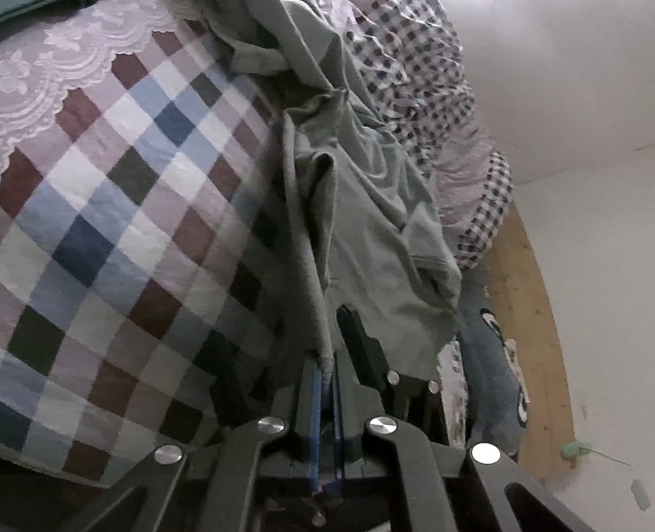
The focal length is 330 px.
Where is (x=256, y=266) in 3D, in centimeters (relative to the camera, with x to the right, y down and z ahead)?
(-4.8, 0.0, 22.2)

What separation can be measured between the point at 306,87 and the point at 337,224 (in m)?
0.15

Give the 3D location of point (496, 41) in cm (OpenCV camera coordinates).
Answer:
(73.7, -98.3, 105.2)

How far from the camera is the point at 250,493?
0.174ft

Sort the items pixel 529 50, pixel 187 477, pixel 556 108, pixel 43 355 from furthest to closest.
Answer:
pixel 556 108 > pixel 529 50 > pixel 43 355 > pixel 187 477

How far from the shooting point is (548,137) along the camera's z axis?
1392 mm

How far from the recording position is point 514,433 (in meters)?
0.78

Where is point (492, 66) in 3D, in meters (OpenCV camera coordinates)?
(0.746, -0.901, 1.157)

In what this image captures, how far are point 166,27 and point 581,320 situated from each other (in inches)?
62.56

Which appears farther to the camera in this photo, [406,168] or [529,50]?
[529,50]

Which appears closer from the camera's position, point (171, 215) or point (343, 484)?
point (343, 484)

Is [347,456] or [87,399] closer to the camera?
[347,456]

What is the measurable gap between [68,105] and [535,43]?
1673 mm

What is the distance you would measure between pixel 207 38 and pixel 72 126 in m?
0.15

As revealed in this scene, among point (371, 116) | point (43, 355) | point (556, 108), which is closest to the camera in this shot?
point (43, 355)

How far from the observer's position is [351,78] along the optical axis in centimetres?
53.8

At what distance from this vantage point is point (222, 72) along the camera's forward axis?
8.66 inches

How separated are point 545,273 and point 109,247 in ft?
5.37

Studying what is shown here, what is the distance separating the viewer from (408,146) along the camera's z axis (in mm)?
875

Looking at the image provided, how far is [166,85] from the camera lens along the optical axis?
170mm

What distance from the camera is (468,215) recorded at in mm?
1037

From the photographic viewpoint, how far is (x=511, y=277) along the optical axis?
4.511 ft
